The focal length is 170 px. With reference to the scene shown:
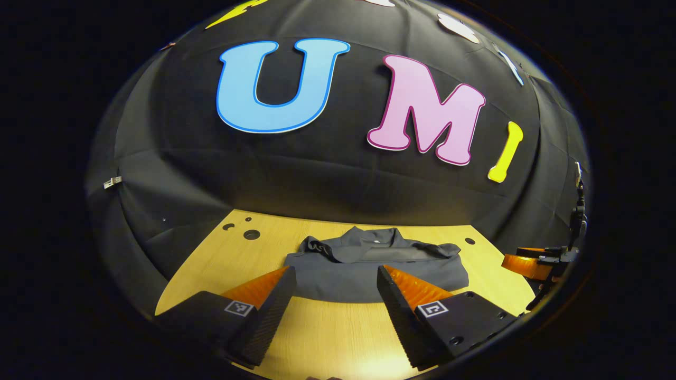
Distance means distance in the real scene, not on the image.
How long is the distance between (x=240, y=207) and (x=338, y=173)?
388 millimetres

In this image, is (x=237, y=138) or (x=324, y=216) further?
(x=324, y=216)

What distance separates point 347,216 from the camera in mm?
574

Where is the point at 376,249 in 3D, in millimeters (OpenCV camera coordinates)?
(117, 186, 470)

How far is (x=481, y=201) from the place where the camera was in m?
0.532

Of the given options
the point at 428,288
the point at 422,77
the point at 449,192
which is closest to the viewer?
the point at 428,288

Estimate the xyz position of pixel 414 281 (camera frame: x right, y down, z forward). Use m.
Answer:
(0.063, 0.080, 0.110)

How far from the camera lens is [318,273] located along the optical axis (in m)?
0.355

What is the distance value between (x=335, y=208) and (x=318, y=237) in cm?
12.0

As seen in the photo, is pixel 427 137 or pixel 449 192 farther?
pixel 449 192

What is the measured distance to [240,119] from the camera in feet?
1.072

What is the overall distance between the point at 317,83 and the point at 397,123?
0.219 meters

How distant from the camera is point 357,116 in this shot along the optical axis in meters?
0.357

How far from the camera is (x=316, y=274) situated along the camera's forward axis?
35.1 cm

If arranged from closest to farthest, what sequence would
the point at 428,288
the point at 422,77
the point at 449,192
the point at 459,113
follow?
the point at 428,288 → the point at 422,77 → the point at 459,113 → the point at 449,192

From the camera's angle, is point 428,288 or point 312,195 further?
point 312,195

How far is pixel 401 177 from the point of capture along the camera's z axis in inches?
18.18

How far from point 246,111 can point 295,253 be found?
0.432 meters

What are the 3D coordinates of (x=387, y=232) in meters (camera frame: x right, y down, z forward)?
(0.175, 0.150, 0.554)

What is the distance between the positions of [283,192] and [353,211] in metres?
0.237

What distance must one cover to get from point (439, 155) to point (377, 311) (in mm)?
477

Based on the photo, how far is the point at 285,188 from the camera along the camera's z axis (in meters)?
0.487

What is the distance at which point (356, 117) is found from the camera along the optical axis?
14.16 inches
